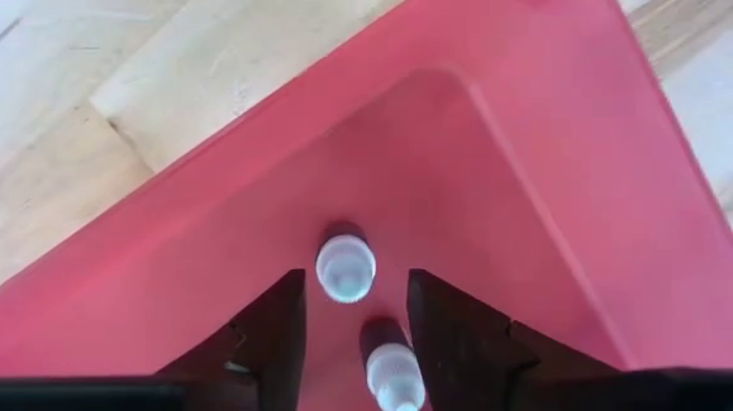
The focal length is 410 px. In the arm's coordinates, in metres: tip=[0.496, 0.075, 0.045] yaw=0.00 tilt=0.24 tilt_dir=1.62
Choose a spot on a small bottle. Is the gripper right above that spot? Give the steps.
Small bottle: pixel (388, 355)
Spot straight below the gripper: (362, 281)
Error right in the picture ≈ 0.009 m
Error up in the picture ≈ -0.026 m
Picture right, in the arm's axes = (cos(yaw), sin(yaw)) = (cos(0.00), sin(0.00)) = (1.000, 0.000)
Picture up, in the arm's axes = (-sin(yaw), cos(yaw)) = (0.000, 1.000)
Move = error right × picture right + error up × picture up = 0.009 × (1.000, 0.000) + (-0.026) × (0.000, 1.000) = (0.009, -0.026) m
Target = tip + move = (0.496, 0.075) + (0.009, -0.026) = (0.505, 0.049) m
Length of the move = √(0.009² + (-0.026)²) = 0.028 m
Lined up (within 0.02 m)? 0.028 ≥ 0.02, so no
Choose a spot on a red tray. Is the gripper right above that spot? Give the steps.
Red tray: pixel (475, 134)
Spot straight below the gripper: (362, 281)
Error right in the picture ≈ 0.044 m
Error up in the picture ≈ 0.045 m
Picture right, in the arm's axes = (cos(yaw), sin(yaw)) = (cos(0.00), sin(0.00)) = (1.000, 0.000)
Picture up, in the arm's axes = (-sin(yaw), cos(yaw)) = (0.000, 1.000)
Move = error right × picture right + error up × picture up = 0.044 × (1.000, 0.000) + 0.045 × (0.000, 1.000) = (0.044, 0.045) m
Target = tip + move = (0.496, 0.075) + (0.044, 0.045) = (0.540, 0.120) m
Length of the move = √(0.044² + 0.045²) = 0.063 m
Lined up (within 0.02 m)? 0.063 ≥ 0.02, so no
